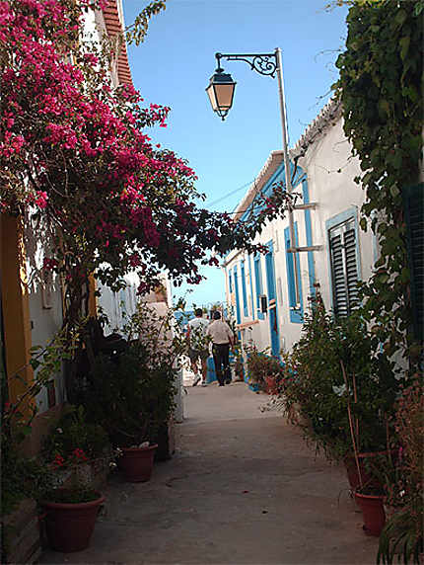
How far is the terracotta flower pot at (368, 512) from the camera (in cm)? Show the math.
Edges: (365, 493), (376, 537)
Actual size ≈ 31.0 cm
Size in the image = sqrt((376 - 365)^2 + (537 - 493)^2) = 45 px
Focal length ≈ 680 px
Distance from the camera = focal length * actual size / size in the image = 680 * 31.0 / 45 = 468.4 cm
